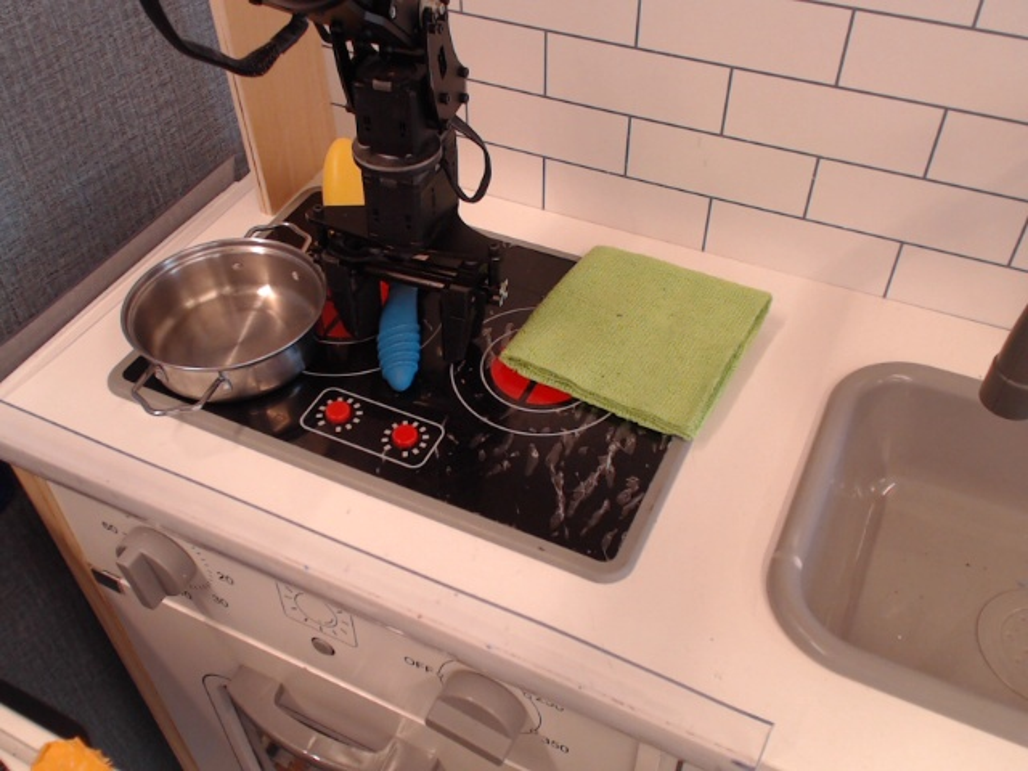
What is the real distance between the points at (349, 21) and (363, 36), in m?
0.025
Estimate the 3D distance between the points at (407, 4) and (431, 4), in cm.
2.0
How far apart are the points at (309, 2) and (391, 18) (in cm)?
4.3
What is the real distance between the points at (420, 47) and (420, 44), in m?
0.002
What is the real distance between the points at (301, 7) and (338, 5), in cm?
1.9
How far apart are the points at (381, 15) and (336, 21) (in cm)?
1.7
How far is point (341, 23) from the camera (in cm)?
35.7
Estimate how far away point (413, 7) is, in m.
0.366
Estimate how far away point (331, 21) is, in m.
0.359
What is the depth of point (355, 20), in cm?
34.3
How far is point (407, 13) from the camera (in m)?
0.363
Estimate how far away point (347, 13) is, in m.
0.336
